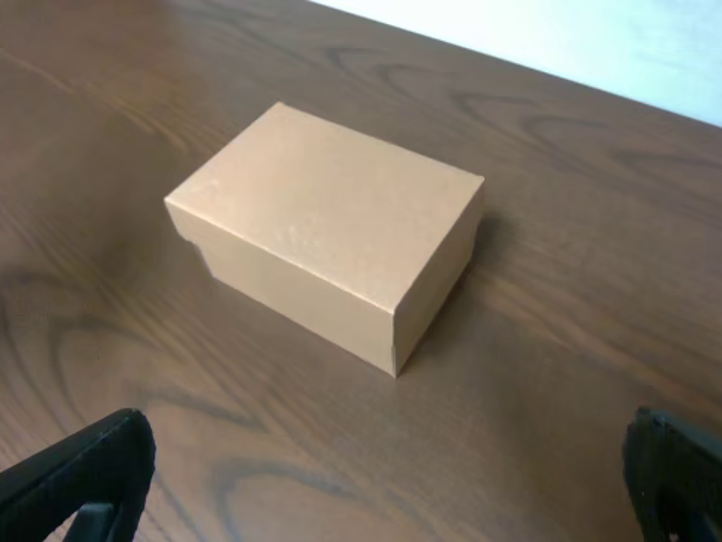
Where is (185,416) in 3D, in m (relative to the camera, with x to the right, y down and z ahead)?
(-0.130, 0.108, 0.368)

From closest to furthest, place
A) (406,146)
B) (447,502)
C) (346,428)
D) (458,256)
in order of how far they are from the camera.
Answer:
(447,502) < (346,428) < (458,256) < (406,146)

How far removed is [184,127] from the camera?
578mm

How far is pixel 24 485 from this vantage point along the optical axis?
0.217 ft

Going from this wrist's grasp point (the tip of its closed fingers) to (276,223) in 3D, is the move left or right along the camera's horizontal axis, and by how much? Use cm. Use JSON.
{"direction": "left", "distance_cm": 6.2}

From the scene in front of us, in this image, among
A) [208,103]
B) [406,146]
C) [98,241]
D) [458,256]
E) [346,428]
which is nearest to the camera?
[346,428]

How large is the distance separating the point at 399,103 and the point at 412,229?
0.30 metres

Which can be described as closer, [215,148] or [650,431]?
[650,431]

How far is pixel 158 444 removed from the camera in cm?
35.7

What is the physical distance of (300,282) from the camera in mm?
333

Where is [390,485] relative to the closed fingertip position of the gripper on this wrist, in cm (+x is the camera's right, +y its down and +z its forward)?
(1.6, 10.9, 23.2)

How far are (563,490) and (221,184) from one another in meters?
0.32

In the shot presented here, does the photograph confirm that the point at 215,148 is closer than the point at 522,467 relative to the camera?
No

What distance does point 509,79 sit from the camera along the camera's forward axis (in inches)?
23.14

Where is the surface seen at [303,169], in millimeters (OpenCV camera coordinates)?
(-43, -76, 367)

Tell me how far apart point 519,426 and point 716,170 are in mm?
350

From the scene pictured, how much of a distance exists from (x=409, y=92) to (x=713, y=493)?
57.3cm

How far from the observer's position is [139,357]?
40.1 cm

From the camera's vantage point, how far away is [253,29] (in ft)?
2.31

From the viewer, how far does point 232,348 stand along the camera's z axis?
399 millimetres

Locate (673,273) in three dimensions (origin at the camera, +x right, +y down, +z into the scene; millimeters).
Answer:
(269, 2, 406)

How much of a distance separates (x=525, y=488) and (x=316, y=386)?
0.535 feet

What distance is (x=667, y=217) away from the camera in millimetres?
442

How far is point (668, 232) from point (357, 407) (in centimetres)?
32.3

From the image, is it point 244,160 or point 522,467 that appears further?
point 244,160

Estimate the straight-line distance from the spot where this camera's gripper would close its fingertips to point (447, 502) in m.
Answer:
0.26

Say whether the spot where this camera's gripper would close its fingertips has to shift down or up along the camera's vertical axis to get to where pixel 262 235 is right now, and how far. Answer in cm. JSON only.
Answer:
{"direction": "up", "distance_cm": 5.8}
